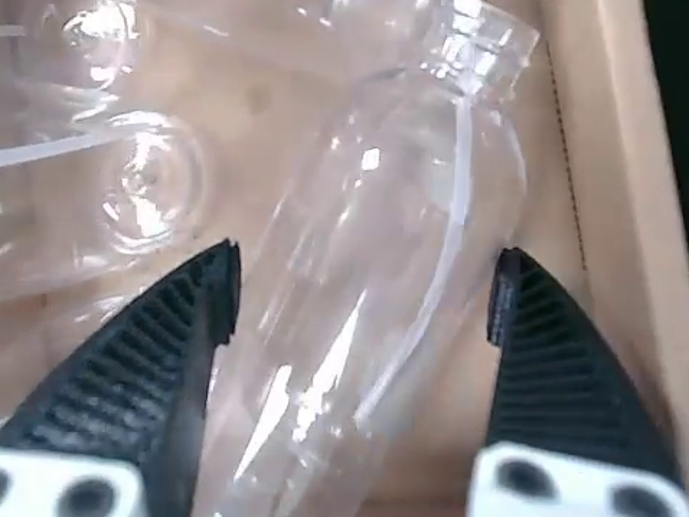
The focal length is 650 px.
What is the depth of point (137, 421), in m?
0.089
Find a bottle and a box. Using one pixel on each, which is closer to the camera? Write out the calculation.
Bottle: pixel (395, 218), depth ~ 14.9 cm
Box: pixel (591, 229), depth ~ 12.5 cm
Comparison: 12.5 < 14.9
Closer to the camera: box
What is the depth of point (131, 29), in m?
0.170
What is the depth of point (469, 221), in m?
0.145
